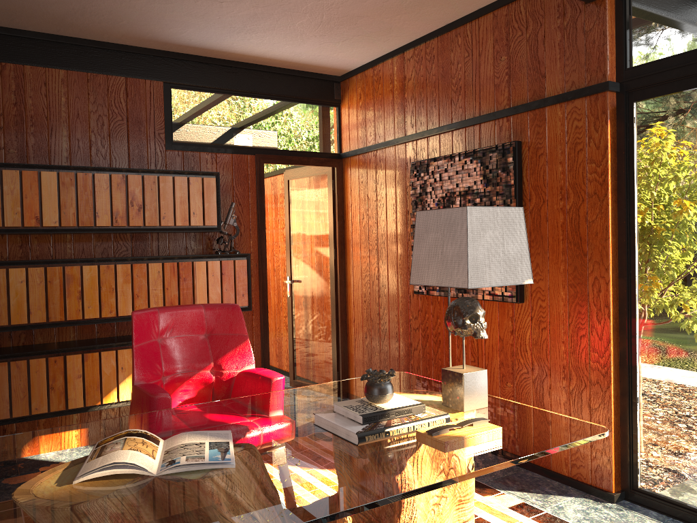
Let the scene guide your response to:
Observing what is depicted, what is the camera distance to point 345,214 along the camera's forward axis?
15.8 feet

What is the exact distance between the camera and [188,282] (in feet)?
12.6

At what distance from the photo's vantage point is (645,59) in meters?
2.73

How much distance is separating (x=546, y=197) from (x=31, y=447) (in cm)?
254

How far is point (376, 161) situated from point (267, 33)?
118cm

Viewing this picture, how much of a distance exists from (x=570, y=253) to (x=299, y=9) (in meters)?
1.99

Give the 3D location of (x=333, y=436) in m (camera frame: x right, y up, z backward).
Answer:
(-0.05, -0.56, -1.94)

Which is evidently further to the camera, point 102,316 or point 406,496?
point 102,316

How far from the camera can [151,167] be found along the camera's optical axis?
4030 millimetres

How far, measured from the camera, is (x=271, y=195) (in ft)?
19.6

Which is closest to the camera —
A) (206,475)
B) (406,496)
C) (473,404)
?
(406,496)

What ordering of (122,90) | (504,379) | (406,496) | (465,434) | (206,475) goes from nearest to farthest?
(406,496) < (206,475) < (465,434) < (504,379) < (122,90)

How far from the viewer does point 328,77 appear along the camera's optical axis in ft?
15.5

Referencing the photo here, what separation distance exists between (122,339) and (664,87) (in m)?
3.27

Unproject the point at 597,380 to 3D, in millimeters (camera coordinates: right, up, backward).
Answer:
(1199, -572, -2908)

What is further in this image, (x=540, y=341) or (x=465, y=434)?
(x=540, y=341)

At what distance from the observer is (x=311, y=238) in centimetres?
508

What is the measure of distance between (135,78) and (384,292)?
2233 mm

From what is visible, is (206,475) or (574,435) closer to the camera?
(206,475)

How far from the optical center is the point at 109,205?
11.8 feet

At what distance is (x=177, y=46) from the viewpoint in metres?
3.97

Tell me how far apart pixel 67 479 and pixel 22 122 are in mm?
2725

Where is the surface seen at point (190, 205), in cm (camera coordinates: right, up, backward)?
(-101, 35, -385)
